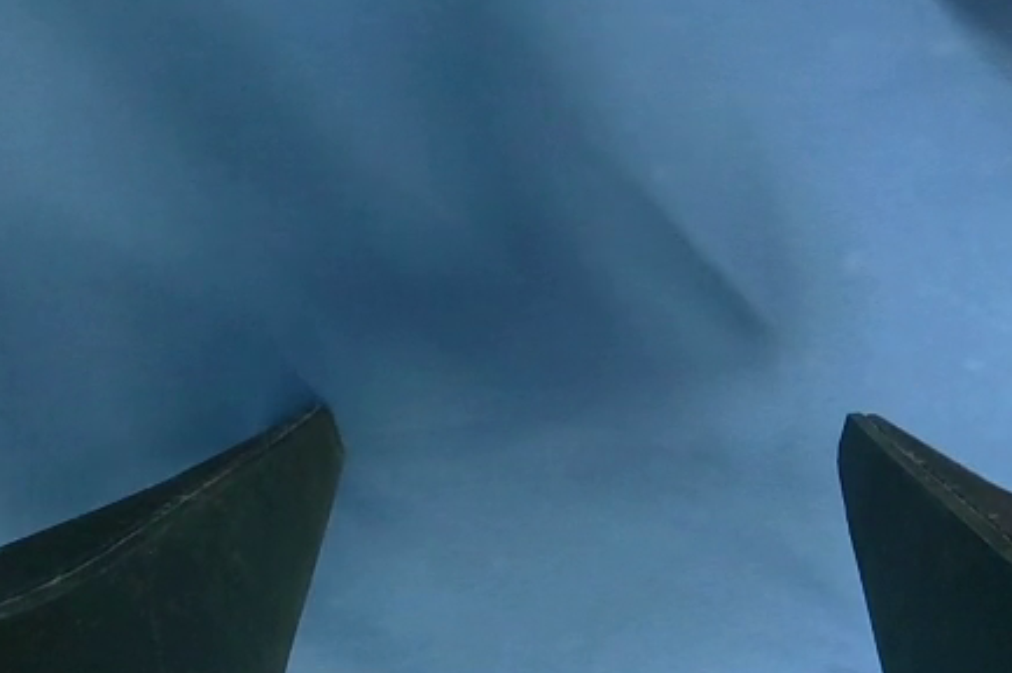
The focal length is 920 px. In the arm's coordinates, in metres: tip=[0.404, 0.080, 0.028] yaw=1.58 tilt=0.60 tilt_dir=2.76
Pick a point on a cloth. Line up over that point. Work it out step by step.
Cloth: pixel (597, 120)
Spot straight below the gripper: (570, 418)
Offset right in the picture ≈ 0.004 m
Offset up in the picture ≈ 0.050 m
Picture right, in the arm's axes = (cos(yaw), sin(yaw)) = (cos(1.58), sin(1.58)) = (-0.009, 1.000)
Picture up, in the arm's axes = (-sin(yaw), cos(yaw)) = (-1.000, -0.009)
Move = offset right × picture right + offset up × picture up = 0.004 × (-0.009, 1.000) + 0.050 × (-1.000, -0.009) = (-0.050, 0.004) m
Goal = tip + move = (0.404, 0.080) + (-0.050, 0.004) = (0.354, 0.084) m
Length of the move = √((-0.050)² + 0.004²) = 0.050 m
Lined up before moving (within 0.02 m)? 0.050 ≥ 0.02, so no
